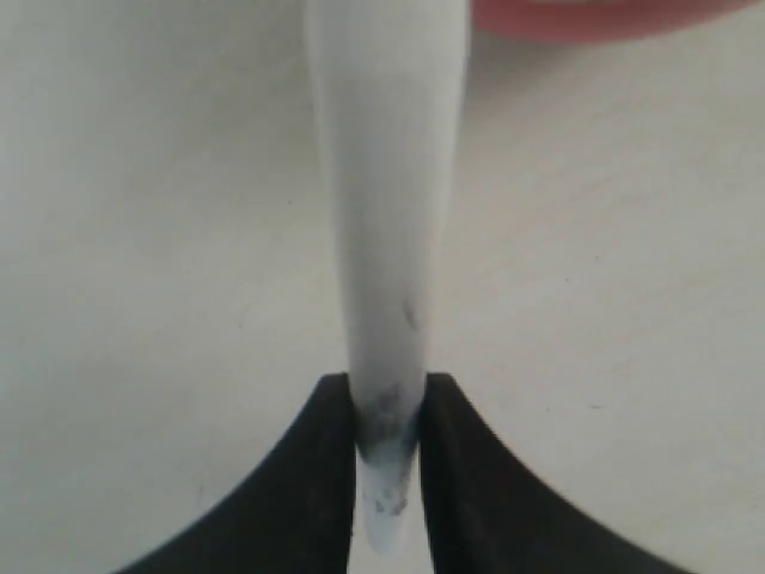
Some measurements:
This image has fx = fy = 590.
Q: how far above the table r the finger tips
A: 4.2 in
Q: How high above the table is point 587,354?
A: 0.0 in
